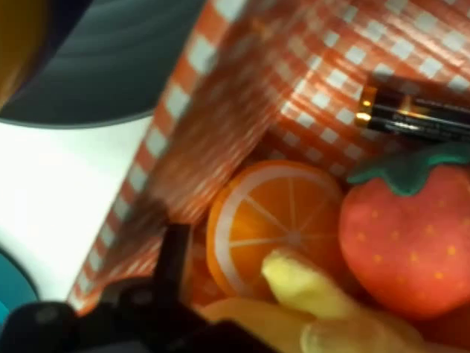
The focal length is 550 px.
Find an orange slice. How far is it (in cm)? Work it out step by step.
Pixel: (274, 209)
Opposite edges: (207, 235), (337, 224)
Apparent size = sqrt((337 - 207)^2 + (235 - 224)^2) = 130 px
Physical size: about 4.3 cm
Depth = focal length * physical size / apparent size = 550 * 4.3 / 130 = 18.2 cm
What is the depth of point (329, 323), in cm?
14.9
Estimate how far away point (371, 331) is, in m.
0.15
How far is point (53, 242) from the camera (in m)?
0.30
